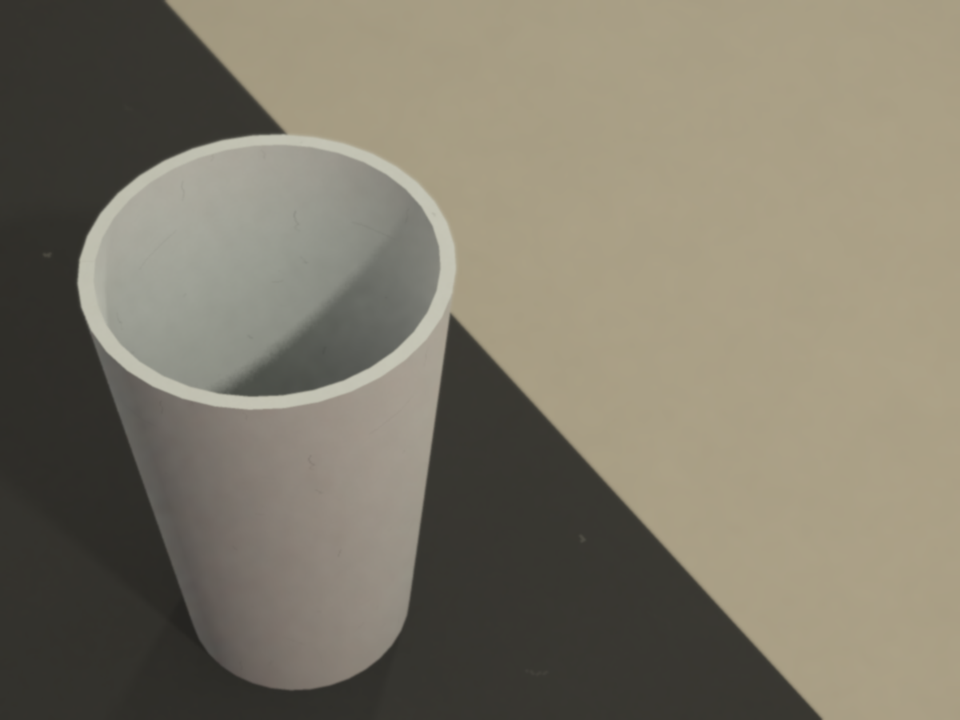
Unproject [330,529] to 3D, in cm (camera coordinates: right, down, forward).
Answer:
(-3.0, 3.4, 42.8)

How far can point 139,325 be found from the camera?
1.446 feet

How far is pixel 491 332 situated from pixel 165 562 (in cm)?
93.4

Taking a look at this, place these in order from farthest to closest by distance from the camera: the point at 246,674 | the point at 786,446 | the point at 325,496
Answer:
the point at 786,446, the point at 246,674, the point at 325,496

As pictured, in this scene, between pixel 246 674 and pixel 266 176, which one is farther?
pixel 246 674

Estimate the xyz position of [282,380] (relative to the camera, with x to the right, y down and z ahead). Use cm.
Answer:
(-4.5, 0.5, 48.1)

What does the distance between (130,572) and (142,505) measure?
0.020 m

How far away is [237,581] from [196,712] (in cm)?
4.9

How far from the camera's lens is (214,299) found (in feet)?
1.503

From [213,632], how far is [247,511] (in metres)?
0.063

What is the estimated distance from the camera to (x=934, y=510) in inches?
52.67

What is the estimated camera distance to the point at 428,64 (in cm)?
160.8

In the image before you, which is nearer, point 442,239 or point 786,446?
point 442,239

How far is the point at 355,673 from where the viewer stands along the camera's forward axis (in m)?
0.484

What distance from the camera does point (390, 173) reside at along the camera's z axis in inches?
16.92

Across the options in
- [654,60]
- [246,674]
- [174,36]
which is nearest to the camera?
[246,674]

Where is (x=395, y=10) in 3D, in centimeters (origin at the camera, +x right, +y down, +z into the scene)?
(-6.5, -27.0, 164.9)

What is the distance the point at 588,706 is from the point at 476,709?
25 millimetres

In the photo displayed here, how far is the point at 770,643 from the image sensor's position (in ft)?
4.174

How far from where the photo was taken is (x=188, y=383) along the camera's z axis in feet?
1.529

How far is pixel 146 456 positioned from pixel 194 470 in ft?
0.052

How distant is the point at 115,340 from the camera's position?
40.0cm
